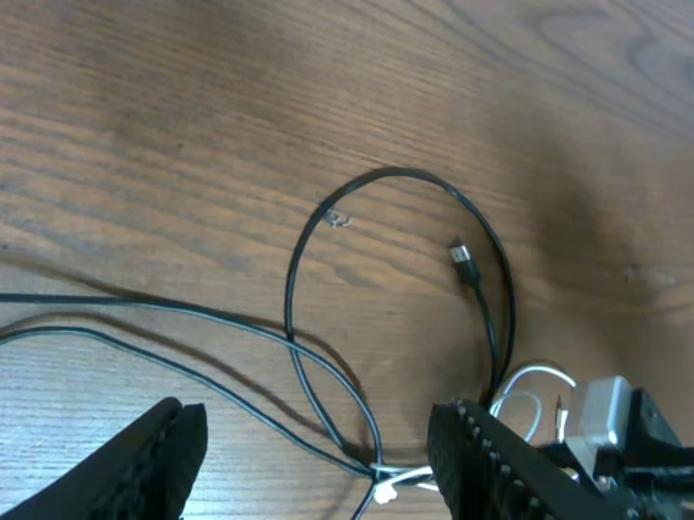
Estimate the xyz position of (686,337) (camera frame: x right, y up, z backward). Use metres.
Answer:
(0.358, -0.082, -0.515)

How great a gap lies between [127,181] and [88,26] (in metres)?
0.088

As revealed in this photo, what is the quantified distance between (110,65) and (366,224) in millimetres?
188

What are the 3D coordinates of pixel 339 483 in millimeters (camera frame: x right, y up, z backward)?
(-6, -155, -325)

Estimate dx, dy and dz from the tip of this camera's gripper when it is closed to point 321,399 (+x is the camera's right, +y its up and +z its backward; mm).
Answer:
(-11, -61, -224)

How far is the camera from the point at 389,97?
1.133ft

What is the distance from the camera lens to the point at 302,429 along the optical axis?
0.312 m

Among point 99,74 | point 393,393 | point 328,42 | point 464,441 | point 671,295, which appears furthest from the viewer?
point 671,295

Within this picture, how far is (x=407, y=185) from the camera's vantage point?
13.84 inches

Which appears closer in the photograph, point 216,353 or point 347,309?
point 216,353

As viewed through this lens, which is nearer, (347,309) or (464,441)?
(464,441)

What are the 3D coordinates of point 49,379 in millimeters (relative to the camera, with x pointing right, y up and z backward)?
(-161, -65, -244)

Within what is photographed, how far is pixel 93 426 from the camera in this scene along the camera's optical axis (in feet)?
0.832

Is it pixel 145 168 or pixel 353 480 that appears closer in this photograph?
pixel 145 168

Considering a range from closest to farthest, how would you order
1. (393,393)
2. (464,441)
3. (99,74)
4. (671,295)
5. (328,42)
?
(464,441) → (99,74) → (328,42) → (393,393) → (671,295)

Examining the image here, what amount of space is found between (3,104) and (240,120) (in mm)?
128

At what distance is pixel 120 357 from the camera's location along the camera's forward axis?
26.0cm

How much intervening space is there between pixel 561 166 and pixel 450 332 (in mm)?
187

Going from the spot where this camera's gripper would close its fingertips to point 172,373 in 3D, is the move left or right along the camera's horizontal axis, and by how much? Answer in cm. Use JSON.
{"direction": "left", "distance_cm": 9.7}

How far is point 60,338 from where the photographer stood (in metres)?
0.246

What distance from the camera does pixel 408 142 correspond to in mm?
353

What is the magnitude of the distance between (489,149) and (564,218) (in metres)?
0.103

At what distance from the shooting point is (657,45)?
1.624 feet

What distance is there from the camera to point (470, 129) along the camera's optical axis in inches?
14.99

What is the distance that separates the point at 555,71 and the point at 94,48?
0.372 meters

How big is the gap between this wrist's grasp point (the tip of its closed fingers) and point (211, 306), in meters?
0.205

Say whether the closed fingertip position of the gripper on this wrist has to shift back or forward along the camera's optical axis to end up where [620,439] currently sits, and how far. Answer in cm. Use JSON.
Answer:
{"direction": "forward", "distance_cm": 11.8}
